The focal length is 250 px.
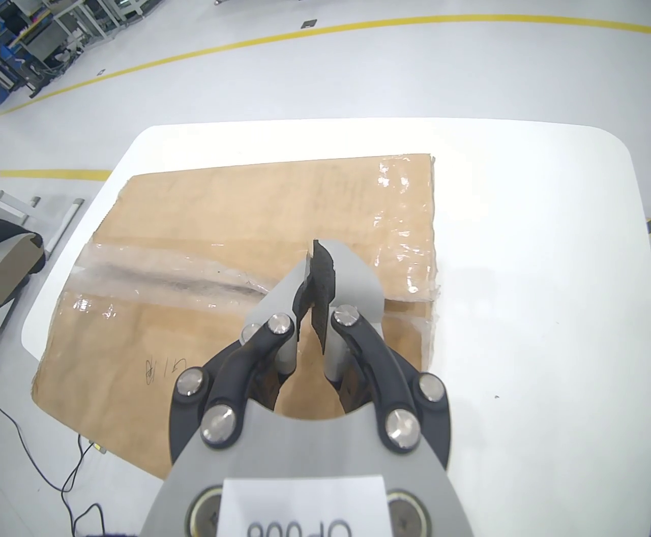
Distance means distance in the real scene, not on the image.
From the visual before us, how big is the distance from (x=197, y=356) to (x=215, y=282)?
0.050 metres

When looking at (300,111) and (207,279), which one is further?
(300,111)

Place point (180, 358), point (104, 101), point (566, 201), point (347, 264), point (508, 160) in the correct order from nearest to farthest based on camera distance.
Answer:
point (347, 264)
point (180, 358)
point (566, 201)
point (508, 160)
point (104, 101)

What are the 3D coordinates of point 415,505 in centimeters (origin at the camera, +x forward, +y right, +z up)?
(4.6, 2.0, -4.9)

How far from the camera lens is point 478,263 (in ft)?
0.950

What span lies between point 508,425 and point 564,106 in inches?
60.15

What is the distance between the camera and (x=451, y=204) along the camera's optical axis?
1.076 feet

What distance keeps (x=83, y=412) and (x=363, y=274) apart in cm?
23.2

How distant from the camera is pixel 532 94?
1073mm

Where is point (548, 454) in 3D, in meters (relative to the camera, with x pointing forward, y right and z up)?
(0.206, 0.223, -0.184)

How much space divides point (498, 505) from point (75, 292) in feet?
1.409

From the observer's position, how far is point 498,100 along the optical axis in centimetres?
111.1

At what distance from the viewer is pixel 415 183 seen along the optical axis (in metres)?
0.168

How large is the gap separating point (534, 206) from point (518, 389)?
22.4 centimetres

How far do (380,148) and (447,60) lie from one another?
1.464 m

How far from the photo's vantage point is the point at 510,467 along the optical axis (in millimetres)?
212

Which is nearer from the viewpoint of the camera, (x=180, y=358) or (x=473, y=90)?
(x=180, y=358)

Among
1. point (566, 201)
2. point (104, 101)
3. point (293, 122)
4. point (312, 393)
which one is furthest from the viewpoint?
point (104, 101)

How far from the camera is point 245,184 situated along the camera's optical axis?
21.3 cm

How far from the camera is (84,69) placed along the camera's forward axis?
9.623 feet

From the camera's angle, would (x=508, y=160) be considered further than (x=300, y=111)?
No

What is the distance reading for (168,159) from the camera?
1.787 feet

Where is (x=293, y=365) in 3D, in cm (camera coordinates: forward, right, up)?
(9.1, -0.9, -3.9)
